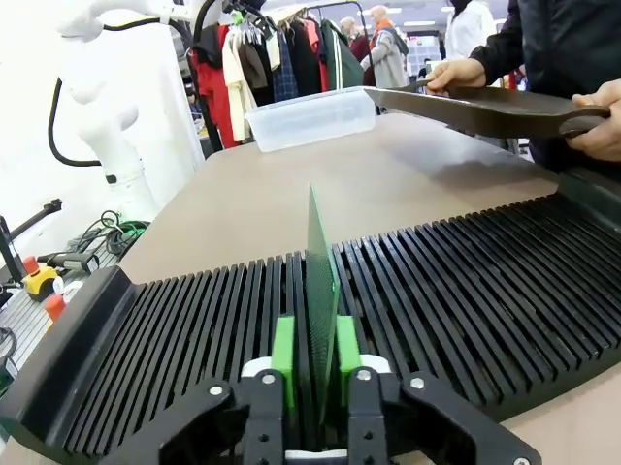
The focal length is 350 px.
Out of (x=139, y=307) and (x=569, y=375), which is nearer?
(x=569, y=375)

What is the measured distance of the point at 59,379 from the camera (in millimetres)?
169

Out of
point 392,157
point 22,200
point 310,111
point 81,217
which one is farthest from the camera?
point 81,217

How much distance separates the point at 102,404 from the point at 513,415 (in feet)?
0.74

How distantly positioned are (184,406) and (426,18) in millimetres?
7853

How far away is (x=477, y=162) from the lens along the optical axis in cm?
46.4

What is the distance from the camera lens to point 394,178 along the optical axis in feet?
1.52

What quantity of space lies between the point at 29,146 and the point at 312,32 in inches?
62.52

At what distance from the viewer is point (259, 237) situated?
0.38m

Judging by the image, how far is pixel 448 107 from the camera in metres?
0.35

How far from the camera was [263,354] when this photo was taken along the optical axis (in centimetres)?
18.8

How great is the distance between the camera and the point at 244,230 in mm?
410

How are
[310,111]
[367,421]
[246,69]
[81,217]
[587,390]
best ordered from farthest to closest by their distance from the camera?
[246,69]
[81,217]
[310,111]
[587,390]
[367,421]

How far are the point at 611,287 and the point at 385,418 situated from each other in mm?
182

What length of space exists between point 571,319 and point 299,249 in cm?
24.0

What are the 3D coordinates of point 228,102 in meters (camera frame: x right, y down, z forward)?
(-0.510, -0.848, 1.993)

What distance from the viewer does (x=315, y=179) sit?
53.8 cm

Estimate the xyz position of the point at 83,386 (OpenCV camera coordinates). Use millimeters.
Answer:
(-148, 94, 179)

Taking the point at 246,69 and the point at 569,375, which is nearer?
the point at 569,375

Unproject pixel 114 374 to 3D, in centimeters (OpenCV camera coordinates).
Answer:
(-12.7, 8.6, 18.9)

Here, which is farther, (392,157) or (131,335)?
(392,157)

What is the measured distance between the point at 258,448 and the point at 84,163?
1.07 metres

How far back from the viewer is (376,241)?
0.29 meters
